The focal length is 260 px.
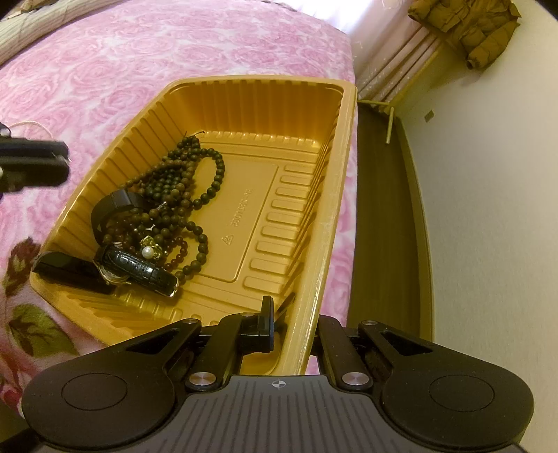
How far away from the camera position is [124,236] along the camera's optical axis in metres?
0.171

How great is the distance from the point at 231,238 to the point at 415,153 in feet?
5.650

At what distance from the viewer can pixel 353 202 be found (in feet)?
1.087

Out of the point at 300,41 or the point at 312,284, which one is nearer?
the point at 312,284

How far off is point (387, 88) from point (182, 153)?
1.807m

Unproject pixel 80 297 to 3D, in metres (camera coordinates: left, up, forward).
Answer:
(0.131, -0.037, 0.132)

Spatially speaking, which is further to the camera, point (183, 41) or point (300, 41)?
point (300, 41)

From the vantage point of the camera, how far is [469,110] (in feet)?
3.400

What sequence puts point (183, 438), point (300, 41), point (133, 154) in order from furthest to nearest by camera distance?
point (300, 41)
point (133, 154)
point (183, 438)

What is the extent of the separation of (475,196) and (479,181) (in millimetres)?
80

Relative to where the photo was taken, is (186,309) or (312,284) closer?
(312,284)

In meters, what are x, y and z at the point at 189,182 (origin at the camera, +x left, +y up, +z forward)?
(0.080, 0.052, 0.219)

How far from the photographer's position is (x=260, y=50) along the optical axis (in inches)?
19.21

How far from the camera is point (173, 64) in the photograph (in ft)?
1.167

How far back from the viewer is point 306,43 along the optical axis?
0.604 metres

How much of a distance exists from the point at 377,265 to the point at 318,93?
102.5cm

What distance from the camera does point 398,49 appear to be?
4.063 ft

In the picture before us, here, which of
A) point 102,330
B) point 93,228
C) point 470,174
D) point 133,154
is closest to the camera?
point 102,330

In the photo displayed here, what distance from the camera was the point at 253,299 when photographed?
0.174 m

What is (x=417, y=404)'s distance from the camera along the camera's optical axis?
39mm

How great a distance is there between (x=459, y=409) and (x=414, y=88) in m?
2.054

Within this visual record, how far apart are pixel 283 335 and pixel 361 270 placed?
1038mm

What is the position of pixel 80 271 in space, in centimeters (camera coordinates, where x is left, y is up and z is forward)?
(14.6, -2.3, 15.0)
